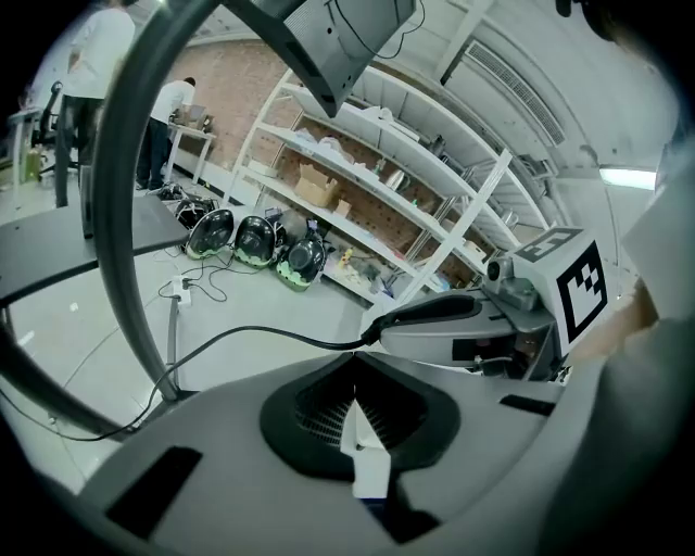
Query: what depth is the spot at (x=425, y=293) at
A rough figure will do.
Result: 2.1 m
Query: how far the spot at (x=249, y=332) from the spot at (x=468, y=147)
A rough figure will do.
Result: 2.2 m
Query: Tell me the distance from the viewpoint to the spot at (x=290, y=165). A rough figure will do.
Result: 1.7 m
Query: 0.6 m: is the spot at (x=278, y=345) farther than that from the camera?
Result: yes
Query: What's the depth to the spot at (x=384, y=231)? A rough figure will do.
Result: 1.9 m
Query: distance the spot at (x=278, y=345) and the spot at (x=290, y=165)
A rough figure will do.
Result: 1.9 m
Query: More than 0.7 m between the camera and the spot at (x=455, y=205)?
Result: yes
